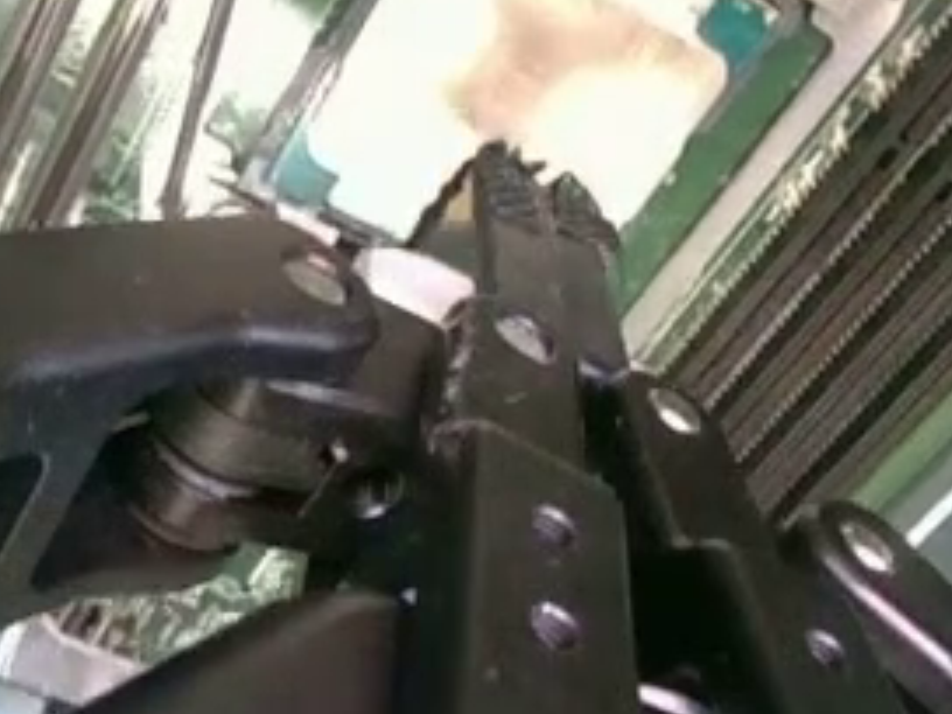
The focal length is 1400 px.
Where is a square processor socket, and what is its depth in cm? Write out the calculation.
Position in the image: (533, 26)
Edges: (373, 10), (663, 179)
Apparent size = √((663 - 373)² + (179 - 10)²) = 336 px
Real size ≈ 4.3 cm
Depth = focal length × real size / apparent size = 1400 × 4.3 / 336 = 17.9 cm
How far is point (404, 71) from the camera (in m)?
0.174
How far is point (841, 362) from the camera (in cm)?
20.4
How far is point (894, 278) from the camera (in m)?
0.197
